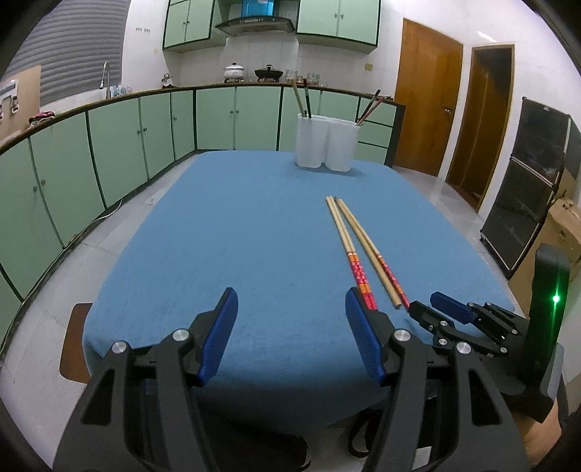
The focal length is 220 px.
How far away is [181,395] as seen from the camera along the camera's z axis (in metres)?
0.046

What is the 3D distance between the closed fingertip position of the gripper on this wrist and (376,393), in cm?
12.0

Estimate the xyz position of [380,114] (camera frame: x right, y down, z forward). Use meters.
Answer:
(0.856, -1.183, 1.791)

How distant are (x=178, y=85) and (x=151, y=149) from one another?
59.45 inches

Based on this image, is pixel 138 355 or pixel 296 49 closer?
pixel 138 355

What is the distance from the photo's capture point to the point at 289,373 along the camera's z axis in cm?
15.2

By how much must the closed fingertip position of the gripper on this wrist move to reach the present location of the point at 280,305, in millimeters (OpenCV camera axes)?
(-11, 29, 75)

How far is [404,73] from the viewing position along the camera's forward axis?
185.2 centimetres

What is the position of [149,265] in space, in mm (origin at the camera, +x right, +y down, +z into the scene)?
(-169, 33, 223)

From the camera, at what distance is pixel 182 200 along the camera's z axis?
0.351 metres

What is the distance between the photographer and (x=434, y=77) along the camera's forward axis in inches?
70.22

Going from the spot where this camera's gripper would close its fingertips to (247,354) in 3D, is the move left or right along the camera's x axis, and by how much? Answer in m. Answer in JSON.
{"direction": "left", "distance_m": 0.036}

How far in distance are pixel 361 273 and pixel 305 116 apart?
14.99 inches

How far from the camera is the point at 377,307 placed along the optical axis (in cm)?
20.6

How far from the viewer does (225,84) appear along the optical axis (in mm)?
1770

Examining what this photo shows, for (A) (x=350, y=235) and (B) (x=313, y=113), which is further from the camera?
(B) (x=313, y=113)

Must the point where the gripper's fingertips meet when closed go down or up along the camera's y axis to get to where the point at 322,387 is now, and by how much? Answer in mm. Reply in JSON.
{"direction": "down", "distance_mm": 81}

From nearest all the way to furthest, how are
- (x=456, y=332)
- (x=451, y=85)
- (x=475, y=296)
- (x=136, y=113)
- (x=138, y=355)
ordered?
(x=138, y=355) → (x=456, y=332) → (x=475, y=296) → (x=136, y=113) → (x=451, y=85)

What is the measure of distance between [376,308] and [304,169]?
0.385m

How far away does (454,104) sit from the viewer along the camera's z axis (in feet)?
6.296

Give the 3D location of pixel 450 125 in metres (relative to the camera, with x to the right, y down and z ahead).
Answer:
(2.101, -1.480, 2.108)

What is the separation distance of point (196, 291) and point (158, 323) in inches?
2.09

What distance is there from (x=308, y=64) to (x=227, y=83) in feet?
3.149

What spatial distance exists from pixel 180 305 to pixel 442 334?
0.233m

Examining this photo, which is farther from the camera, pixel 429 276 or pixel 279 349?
pixel 429 276

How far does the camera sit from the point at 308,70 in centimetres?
203.4

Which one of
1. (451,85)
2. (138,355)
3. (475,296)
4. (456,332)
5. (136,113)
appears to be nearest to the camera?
(138,355)
